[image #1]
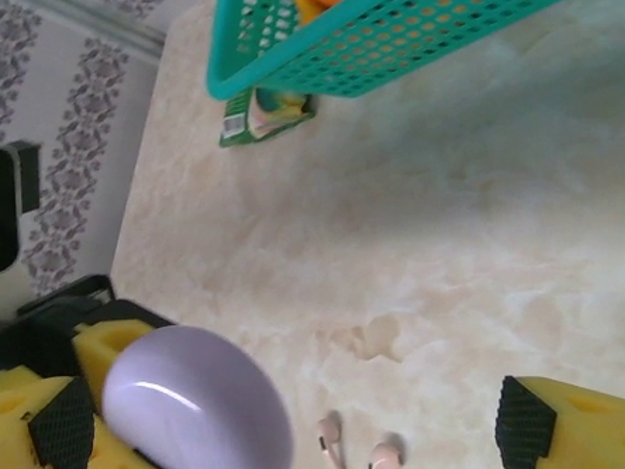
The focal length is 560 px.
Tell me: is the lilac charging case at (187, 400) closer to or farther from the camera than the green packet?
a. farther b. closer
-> b. closer
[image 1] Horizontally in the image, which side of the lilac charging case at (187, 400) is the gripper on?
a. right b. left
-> a. right
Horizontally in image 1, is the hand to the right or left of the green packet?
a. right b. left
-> a. right
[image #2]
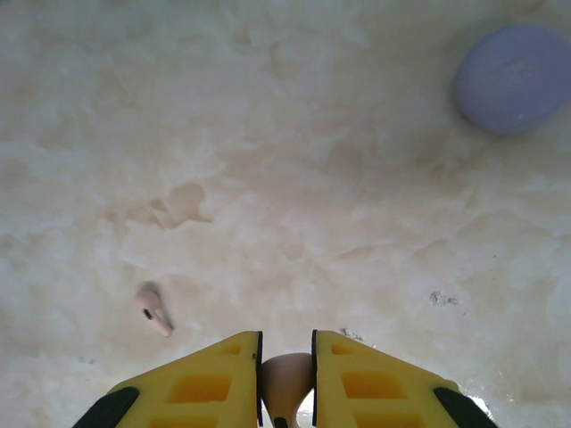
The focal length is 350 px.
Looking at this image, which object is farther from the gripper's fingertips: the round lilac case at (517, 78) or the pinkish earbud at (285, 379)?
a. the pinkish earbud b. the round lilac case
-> b. the round lilac case
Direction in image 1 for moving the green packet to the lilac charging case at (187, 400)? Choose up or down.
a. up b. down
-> b. down
